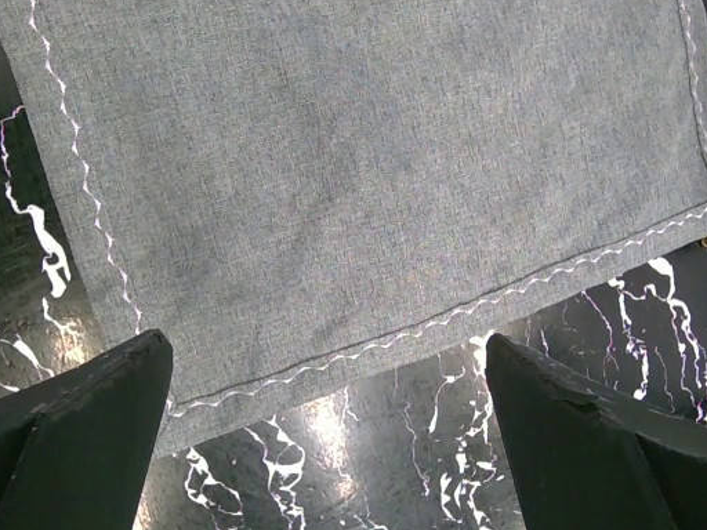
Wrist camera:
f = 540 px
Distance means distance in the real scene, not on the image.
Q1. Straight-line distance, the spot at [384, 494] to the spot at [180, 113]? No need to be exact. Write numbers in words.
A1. twenty-eight centimetres

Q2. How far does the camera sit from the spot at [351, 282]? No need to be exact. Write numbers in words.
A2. thirty-five centimetres

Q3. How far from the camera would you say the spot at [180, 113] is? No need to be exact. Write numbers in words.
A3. thirty-one centimetres

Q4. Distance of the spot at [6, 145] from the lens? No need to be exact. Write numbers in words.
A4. twenty-nine centimetres

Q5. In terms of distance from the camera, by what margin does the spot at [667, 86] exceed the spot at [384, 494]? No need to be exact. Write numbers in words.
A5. seven centimetres

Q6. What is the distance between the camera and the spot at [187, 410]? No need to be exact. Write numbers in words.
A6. thirty-two centimetres

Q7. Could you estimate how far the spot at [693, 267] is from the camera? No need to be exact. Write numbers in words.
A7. forty-four centimetres

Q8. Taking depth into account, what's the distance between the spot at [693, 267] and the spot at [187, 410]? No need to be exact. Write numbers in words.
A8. forty-one centimetres

